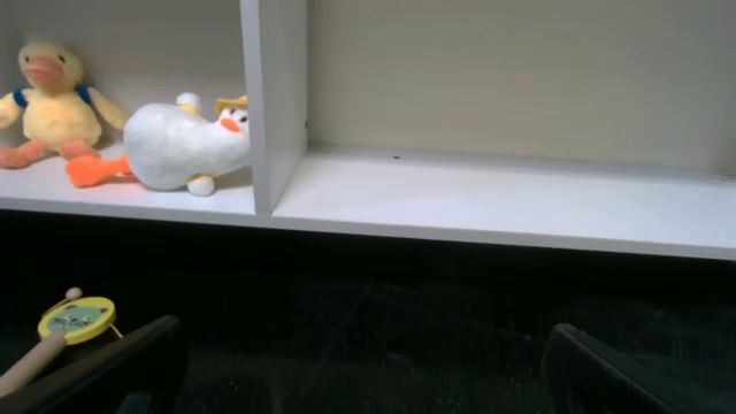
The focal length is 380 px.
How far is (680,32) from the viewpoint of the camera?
40.9cm

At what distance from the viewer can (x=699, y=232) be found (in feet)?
1.089

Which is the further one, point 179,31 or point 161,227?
point 161,227

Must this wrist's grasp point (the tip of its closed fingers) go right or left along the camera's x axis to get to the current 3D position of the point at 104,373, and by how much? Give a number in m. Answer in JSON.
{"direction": "left", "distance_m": 0.048}

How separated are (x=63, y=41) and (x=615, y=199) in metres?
0.616

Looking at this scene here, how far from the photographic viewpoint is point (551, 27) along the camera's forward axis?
1.349 feet

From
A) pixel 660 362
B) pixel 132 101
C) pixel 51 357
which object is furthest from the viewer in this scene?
pixel 132 101

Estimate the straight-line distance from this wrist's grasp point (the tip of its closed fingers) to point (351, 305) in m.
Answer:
0.264

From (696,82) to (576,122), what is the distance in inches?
5.21

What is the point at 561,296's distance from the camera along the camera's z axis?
14.90 inches

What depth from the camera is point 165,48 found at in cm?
41.6

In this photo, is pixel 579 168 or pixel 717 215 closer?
pixel 717 215

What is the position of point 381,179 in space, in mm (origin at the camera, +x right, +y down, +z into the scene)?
(16, -32, 394)

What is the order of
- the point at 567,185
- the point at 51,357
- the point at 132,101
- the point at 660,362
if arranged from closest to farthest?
the point at 51,357 → the point at 660,362 → the point at 567,185 → the point at 132,101

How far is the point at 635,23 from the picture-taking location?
0.407m

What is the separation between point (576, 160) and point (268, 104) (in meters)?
0.395

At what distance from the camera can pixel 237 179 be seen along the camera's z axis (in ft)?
1.188

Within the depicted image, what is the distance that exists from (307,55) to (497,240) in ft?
0.963

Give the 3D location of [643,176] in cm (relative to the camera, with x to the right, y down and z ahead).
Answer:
(33.1, -4.1, 44.6)

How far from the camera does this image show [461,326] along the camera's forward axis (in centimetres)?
33.8

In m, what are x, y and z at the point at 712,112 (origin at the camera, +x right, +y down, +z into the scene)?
(0.413, -0.117, 0.446)

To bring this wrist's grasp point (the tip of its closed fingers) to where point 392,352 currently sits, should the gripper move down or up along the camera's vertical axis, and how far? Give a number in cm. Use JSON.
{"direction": "down", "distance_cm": 8.6}

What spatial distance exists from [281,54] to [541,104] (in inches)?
12.30

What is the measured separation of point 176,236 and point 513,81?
439 mm

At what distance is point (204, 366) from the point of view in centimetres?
28.9

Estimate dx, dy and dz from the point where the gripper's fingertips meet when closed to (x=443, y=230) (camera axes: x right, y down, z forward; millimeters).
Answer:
(64, -14, 212)

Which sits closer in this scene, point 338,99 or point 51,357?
point 51,357
